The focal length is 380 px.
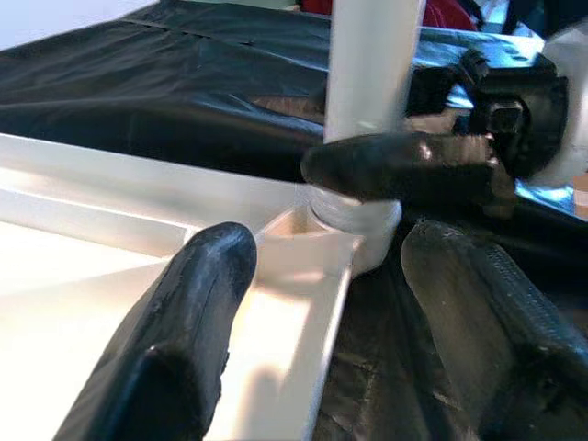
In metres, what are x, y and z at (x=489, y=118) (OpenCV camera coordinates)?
(0.076, -0.041, 0.146)

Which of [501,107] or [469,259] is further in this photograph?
[501,107]

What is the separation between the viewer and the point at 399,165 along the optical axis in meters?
0.146

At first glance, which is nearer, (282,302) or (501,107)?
(501,107)

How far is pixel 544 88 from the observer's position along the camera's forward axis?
0.471 ft

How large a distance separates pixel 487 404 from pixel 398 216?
0.152 metres

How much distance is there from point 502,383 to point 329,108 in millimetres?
160

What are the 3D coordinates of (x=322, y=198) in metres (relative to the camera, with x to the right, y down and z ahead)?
(0.014, -0.013, 0.207)

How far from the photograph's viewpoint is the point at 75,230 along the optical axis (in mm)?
236

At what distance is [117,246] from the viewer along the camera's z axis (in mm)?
231

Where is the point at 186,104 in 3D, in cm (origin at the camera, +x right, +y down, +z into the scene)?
(-8.1, -8.6, 27.3)

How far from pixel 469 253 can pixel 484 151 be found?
0.309ft

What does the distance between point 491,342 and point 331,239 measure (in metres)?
0.138

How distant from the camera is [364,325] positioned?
19.2 cm

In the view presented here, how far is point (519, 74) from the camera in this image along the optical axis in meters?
0.145

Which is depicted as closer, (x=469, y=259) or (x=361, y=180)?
(x=469, y=259)

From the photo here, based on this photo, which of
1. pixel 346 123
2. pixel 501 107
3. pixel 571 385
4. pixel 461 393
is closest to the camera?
pixel 571 385

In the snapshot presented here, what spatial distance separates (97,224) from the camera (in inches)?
9.04

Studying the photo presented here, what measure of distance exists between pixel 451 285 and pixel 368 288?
136mm

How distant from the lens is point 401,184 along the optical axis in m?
0.149

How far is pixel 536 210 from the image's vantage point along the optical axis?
21.1 cm

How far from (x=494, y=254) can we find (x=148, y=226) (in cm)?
19.3

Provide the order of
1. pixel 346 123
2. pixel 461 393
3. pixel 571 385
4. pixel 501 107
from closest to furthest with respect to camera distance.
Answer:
pixel 571 385
pixel 461 393
pixel 501 107
pixel 346 123
